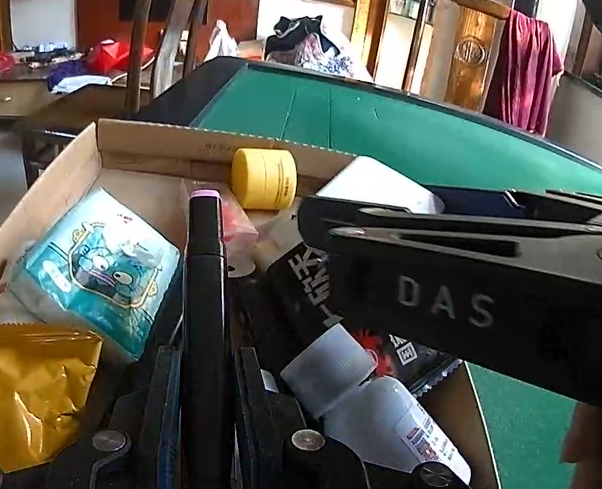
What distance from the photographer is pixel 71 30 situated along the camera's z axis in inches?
79.93

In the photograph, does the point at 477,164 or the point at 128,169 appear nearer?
the point at 128,169

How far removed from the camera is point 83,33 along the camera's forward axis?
6.707 feet

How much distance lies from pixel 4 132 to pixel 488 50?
236.0 cm

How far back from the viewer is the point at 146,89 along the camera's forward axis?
104.8 cm

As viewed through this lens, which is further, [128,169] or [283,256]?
[128,169]

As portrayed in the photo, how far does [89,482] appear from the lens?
0.191 ft

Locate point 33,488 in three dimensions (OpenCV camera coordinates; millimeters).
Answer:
(-46, 45, 56)

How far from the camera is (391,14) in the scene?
1.928 meters

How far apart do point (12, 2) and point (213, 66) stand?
7.838 ft

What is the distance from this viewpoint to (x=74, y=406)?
10.4cm

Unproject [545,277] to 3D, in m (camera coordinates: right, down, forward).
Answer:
(0.040, 0.005, 0.060)

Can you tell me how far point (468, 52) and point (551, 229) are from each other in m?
1.345

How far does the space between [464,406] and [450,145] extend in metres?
0.415

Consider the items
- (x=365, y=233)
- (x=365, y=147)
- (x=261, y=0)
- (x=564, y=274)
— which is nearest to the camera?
(x=564, y=274)

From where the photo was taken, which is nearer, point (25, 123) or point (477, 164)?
point (477, 164)

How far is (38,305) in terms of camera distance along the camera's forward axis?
0.124 metres

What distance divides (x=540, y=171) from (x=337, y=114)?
0.303 m

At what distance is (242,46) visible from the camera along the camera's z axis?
199.2 centimetres

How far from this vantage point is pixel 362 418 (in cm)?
12.7

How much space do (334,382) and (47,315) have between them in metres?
0.102

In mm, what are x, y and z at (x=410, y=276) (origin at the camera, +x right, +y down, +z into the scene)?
(22, 6, 82)

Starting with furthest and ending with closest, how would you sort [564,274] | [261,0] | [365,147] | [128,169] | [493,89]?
[261,0] → [493,89] → [365,147] → [128,169] → [564,274]
